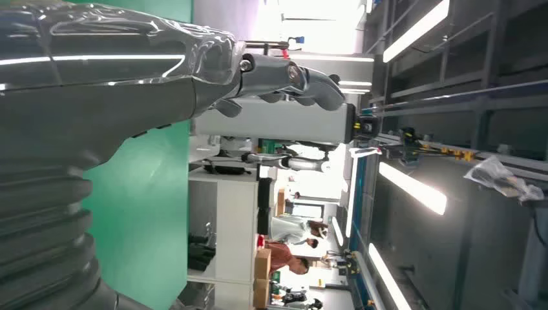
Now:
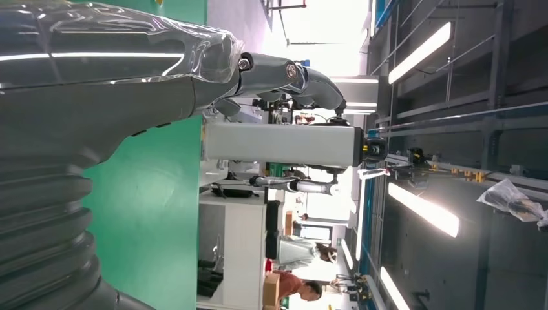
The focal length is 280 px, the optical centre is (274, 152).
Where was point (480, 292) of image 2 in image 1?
[462, 266]
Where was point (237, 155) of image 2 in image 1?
[230, 131]
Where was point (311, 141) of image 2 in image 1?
[303, 118]
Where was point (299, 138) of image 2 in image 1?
[291, 115]
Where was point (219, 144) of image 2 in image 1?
[210, 120]
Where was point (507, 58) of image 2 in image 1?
[503, 37]
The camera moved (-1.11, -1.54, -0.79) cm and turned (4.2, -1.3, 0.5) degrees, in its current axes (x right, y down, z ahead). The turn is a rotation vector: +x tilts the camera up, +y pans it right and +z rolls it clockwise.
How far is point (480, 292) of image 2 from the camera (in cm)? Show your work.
Same point in image 1: (462, 266)
Lens distortion: small
Corrected for the turn = (462, 266) rotated by (-4.2, 1.3, -0.5) degrees = (479, 291)
Disparity in x = 479 - 480 = -1 px, too small to triangulate
Depth ≈ 267.3 cm
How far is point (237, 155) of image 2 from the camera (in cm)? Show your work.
Same point in image 1: (230, 131)
Lens distortion: small
Corrected for the turn = (230, 131) rotated by (-4.2, 1.3, -0.5) degrees = (237, 152)
Disparity in y = 152 - 155 = -3 px, too small to triangulate
Depth ≈ 158.2 cm
